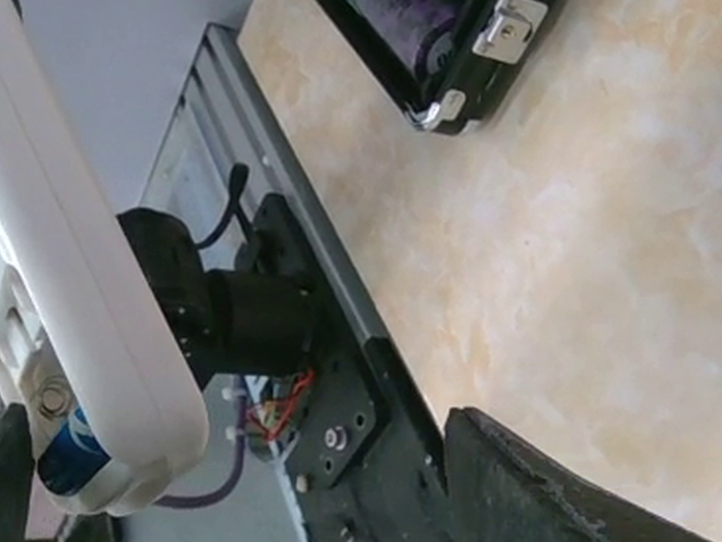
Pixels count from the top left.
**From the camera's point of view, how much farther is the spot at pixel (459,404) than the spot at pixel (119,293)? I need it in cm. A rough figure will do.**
31

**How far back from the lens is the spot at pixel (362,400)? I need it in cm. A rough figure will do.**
47

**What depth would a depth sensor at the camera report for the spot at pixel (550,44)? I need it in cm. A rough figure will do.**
39

